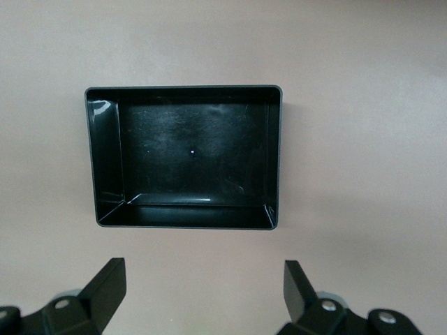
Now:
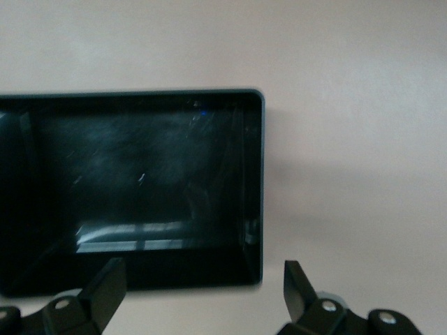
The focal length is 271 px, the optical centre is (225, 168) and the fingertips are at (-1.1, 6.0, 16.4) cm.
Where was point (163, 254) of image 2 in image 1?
[204, 207]
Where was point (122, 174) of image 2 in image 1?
[179, 148]
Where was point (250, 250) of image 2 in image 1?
[269, 207]
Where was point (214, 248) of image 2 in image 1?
[242, 207]
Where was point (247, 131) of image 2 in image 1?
[271, 119]
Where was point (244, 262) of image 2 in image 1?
[264, 215]
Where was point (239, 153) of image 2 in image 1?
[265, 135]
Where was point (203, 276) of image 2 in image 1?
[234, 221]
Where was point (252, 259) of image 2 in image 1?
[270, 213]
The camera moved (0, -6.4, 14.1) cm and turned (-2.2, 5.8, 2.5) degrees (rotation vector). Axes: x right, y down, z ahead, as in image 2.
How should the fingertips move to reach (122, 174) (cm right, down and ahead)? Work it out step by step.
Match in image 1: (179, 148)
Lens distortion: small
With the camera's turn undone = (179, 148) rotated by (2.2, -5.8, -2.5) degrees = (149, 140)
Shift in y = 140 - 174 = -34 px
Pixels from centre = 140 - 168 = -28 px
Depth = (focal length * move down - pixels from centre * move ahead) / shift = (271 * (-6.4) - (-28) * 14.1) / (-34) = (-1734.4 - (-394.8)) / (-34) = -1339.6 / (-34) = 39.4 cm
Right of the camera = (x - centre x) * depth / focal length = (122 - 225) * 39.4 / 271 = -15.0 cm
Down from the camera = (y - centre y) * depth / focal length = (174 - 168) * 39.4 / 271 = 0.9 cm
From the fingertips = (right, down, depth) - fingertips = (-15.0, 0.9, 39.4) - (-1.1, 6.0, 16.4) = (-13.9, -5.1, 23.0) cm
Between the fingers? no
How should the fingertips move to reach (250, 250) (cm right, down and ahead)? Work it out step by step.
Match in image 1: (269, 207)
Lens distortion: small
With the camera's turn undone = (269, 207) rotated by (2.2, -5.8, -2.5) degrees = (242, 195)
Shift in y = 195 - 250 = -55 px
Pixels from centre = 195 - 168 = 27 px
Depth = (focal length * move down - pixels from centre * move ahead) / shift = (271 * (-6.4) - 27 * 14.1) / (-55) = (-1734.4 - 380.7) / (-55) = -2115.1 / (-55) = 38.5 cm
Right of the camera = (x - centre x) * depth / focal length = (250 - 225) * 38.5 / 271 = 3.6 cm
Down from the camera = (y - centre y) * depth / focal length = (250 - 168) * 38.5 / 271 = 11.6 cm
From the fingertips = (right, down, depth) - fingertips = (3.6, 11.6, 38.5) - (-1.1, 6.0, 16.4) = (4.7, 5.6, 22.1) cm
Between the fingers? no
